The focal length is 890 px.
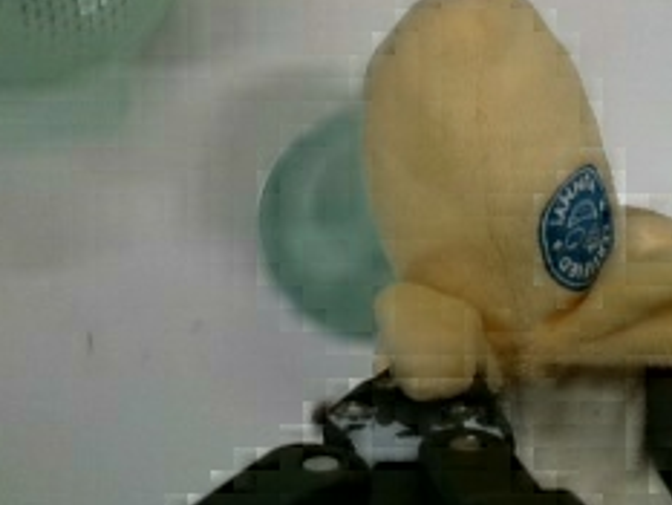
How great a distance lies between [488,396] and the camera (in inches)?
5.26

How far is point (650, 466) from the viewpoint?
16.0 cm

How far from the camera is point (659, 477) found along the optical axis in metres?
0.159

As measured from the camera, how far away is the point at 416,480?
0.370 feet

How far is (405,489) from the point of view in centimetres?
11.1
